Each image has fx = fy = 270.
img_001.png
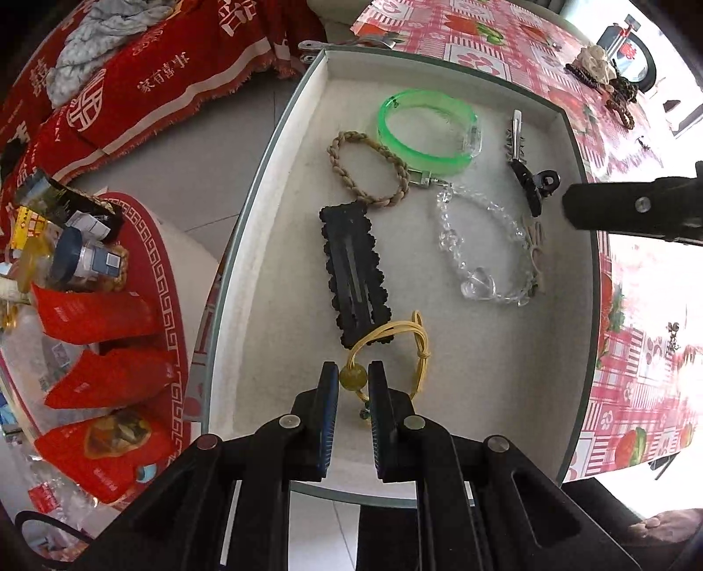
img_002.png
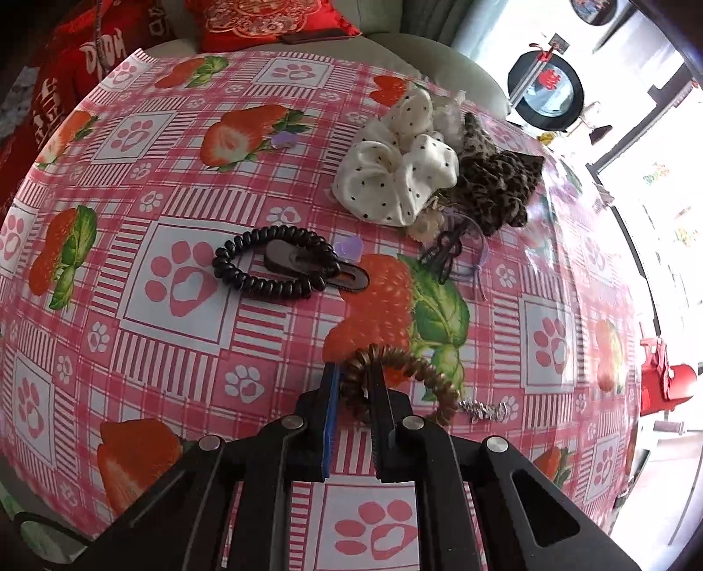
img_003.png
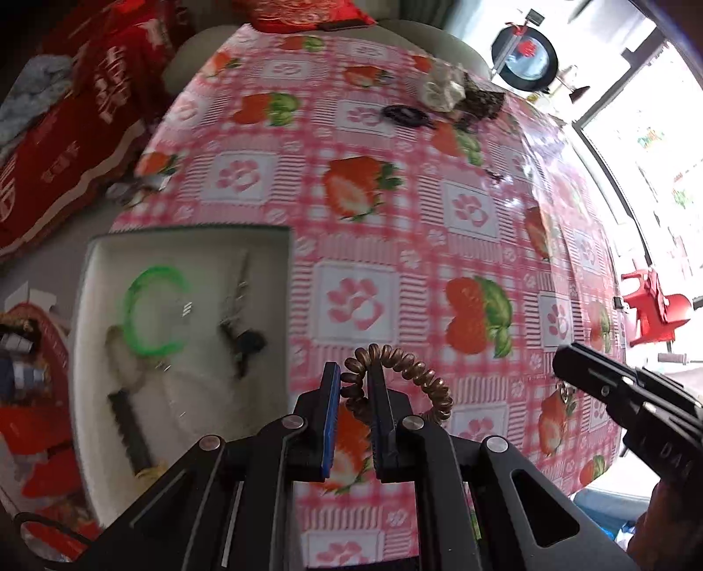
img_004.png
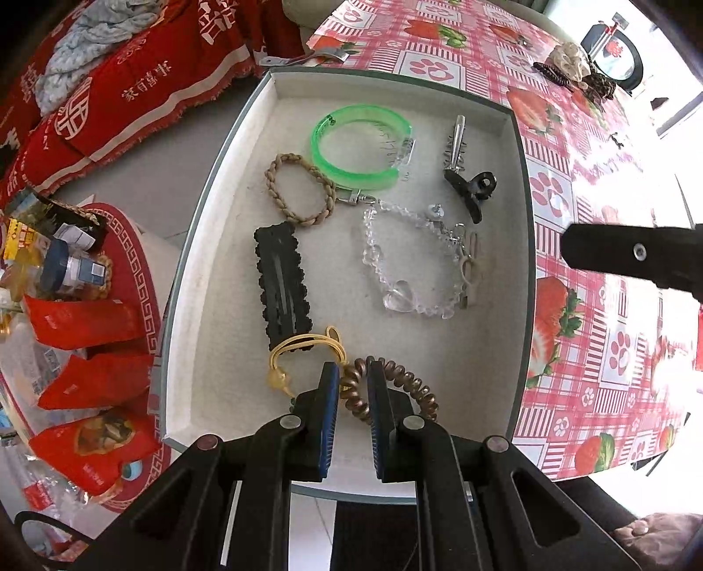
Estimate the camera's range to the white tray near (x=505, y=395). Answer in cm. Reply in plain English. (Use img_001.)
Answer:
I'd say 13.7 cm.
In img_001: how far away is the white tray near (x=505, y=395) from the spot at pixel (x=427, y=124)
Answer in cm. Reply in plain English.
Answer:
Straight line: 18.8 cm.
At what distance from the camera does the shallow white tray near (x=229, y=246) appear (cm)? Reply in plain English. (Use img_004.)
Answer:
16.7 cm.
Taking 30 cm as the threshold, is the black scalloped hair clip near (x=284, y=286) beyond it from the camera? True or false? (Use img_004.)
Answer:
false
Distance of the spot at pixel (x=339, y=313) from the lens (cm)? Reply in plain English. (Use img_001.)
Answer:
14.0 cm or so.
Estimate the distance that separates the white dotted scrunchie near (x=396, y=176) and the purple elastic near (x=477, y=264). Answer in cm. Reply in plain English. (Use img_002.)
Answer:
It comes to 8.1 cm.
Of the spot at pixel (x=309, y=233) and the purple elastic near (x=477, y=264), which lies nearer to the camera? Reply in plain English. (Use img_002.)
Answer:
The spot at pixel (x=309, y=233) is closer to the camera.
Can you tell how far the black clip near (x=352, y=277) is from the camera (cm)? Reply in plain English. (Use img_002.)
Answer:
14.6 cm.
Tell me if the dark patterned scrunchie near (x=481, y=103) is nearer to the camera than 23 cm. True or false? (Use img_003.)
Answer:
false
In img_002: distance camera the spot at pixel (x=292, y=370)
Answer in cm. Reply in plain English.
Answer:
Somewhere near 12.5 cm.
